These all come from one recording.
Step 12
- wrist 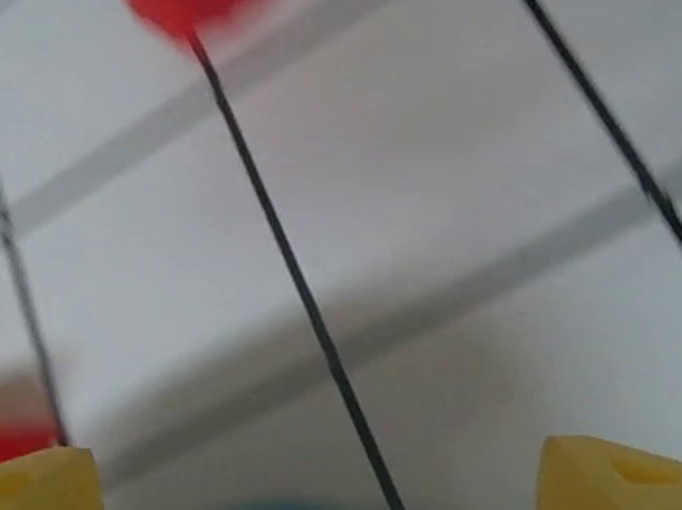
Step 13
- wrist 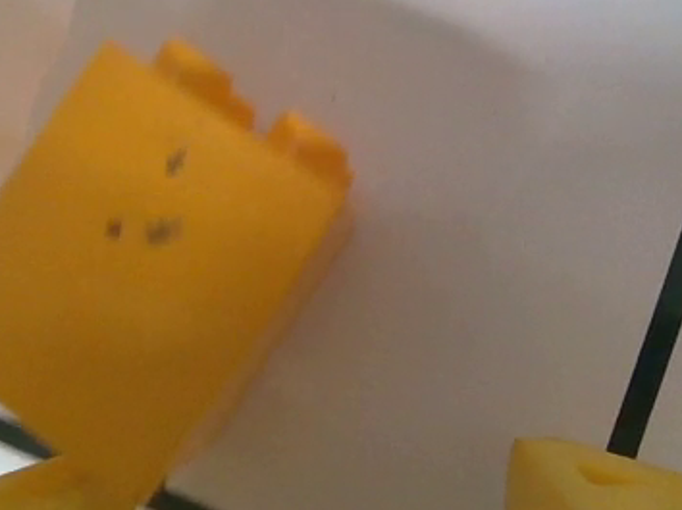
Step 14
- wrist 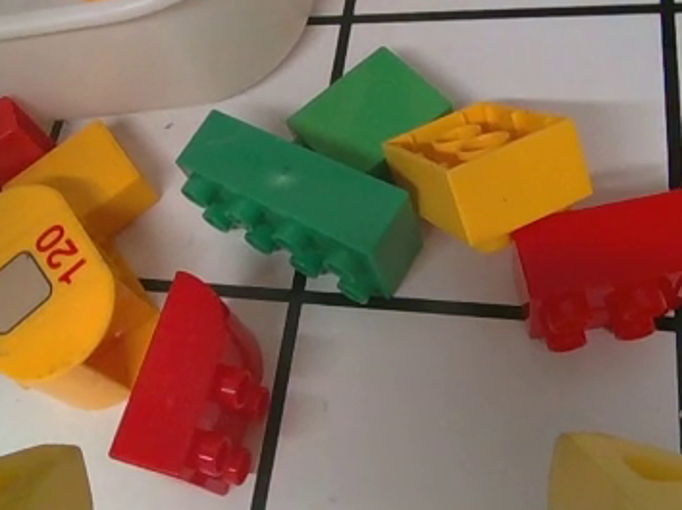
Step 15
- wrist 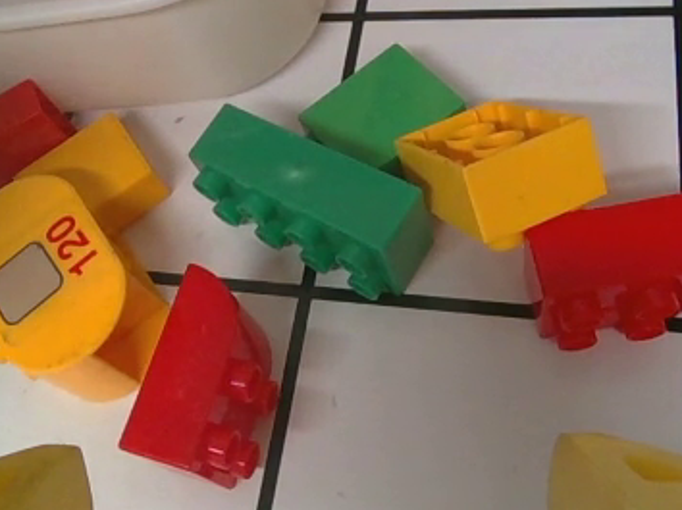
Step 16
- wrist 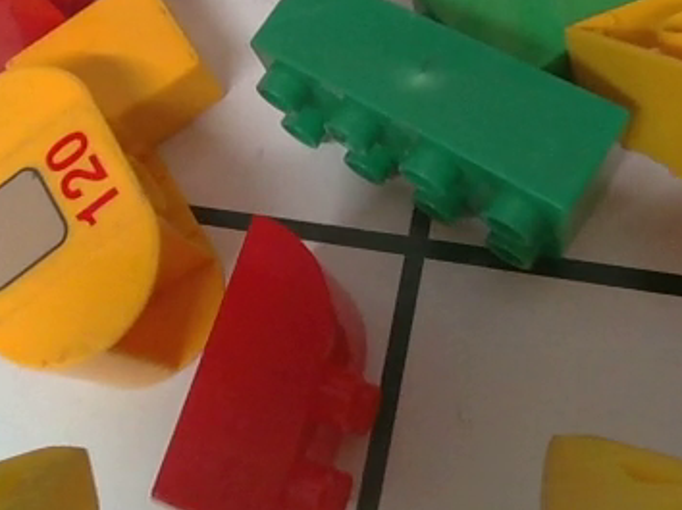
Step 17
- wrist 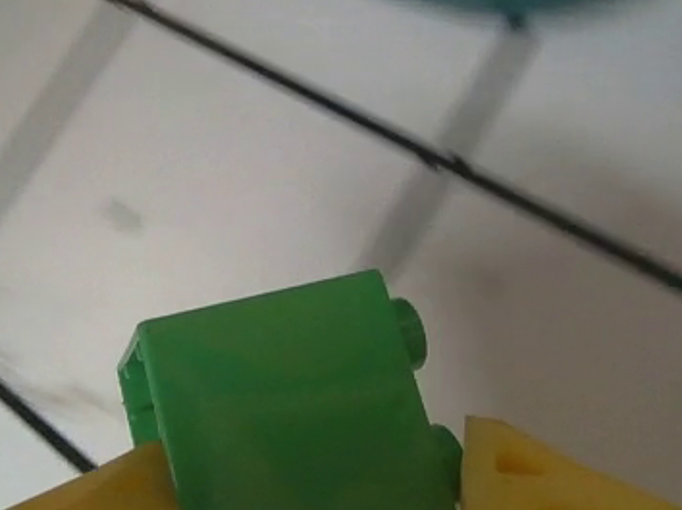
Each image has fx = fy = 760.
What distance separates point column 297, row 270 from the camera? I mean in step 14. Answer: 220 mm
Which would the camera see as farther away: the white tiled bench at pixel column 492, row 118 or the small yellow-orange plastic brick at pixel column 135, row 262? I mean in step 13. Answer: The white tiled bench
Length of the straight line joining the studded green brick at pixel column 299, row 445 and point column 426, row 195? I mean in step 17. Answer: 98 mm
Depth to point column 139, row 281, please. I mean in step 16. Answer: 127 mm
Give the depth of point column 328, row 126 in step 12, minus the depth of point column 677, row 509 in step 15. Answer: 163 mm
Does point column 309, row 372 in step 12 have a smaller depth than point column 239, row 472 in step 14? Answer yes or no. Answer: No
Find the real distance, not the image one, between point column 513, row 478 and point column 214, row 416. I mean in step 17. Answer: 31 mm
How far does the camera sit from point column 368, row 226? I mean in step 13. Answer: 108 mm
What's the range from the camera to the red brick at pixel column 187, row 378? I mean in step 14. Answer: 180 mm
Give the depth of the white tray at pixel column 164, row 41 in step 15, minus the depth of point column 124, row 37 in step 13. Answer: 99 mm
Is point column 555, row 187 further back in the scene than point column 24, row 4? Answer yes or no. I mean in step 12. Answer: No
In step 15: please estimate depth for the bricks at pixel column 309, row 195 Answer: 193 mm
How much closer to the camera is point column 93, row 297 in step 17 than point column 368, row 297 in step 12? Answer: 42 mm
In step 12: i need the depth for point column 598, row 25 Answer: 211 mm
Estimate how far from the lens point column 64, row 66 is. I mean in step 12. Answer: 279 mm
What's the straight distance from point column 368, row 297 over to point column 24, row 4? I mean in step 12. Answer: 187 mm
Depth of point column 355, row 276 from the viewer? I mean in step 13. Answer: 108 mm
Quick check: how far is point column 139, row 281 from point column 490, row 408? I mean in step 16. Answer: 66 mm
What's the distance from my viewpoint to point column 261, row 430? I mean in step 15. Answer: 203 mm
